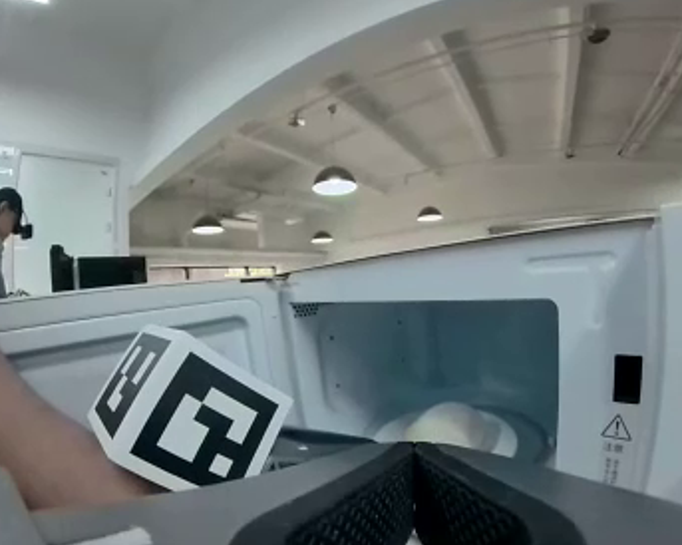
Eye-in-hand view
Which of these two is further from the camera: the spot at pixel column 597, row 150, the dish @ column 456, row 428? The spot at pixel column 597, row 150, it's more distant.
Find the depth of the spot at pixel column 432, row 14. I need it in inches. It's 42.9 in away.
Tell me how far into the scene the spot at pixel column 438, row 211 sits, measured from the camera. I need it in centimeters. Somewhere near 525.5 cm.
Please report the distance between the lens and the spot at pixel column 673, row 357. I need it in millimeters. I'd estimate 59 mm.
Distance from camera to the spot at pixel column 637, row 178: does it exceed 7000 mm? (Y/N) N
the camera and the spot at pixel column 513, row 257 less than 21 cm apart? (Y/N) Y
